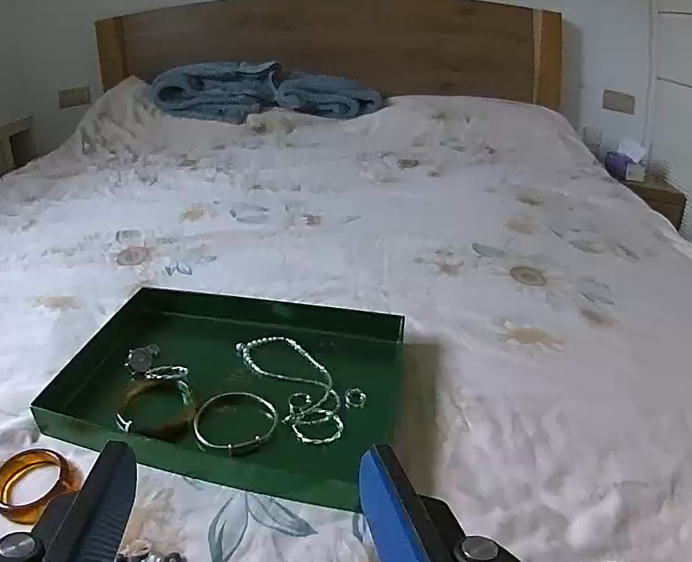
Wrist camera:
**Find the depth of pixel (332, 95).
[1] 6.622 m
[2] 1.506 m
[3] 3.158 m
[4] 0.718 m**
2

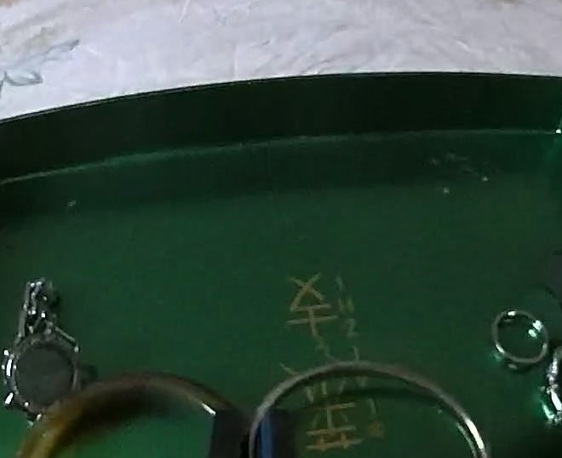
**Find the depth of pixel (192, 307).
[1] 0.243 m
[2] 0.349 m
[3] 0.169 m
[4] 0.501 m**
3

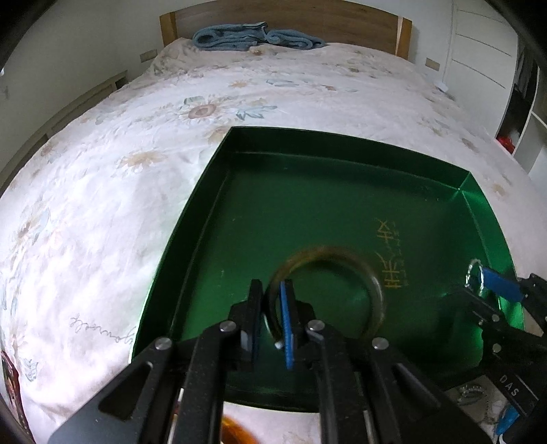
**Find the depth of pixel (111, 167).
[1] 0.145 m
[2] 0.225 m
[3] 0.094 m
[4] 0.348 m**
2

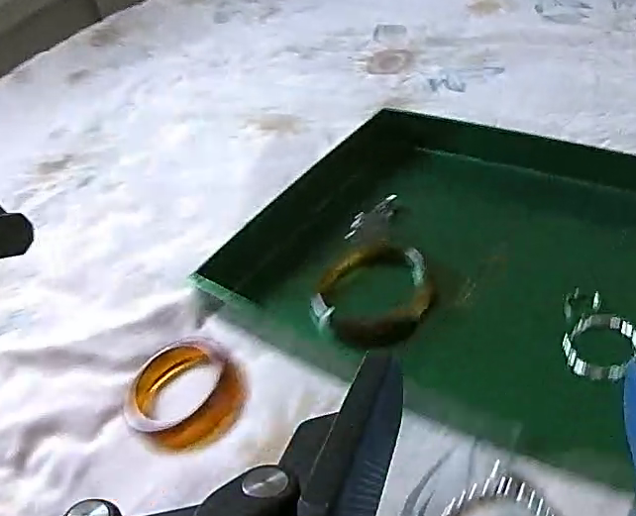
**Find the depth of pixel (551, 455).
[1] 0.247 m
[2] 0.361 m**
1

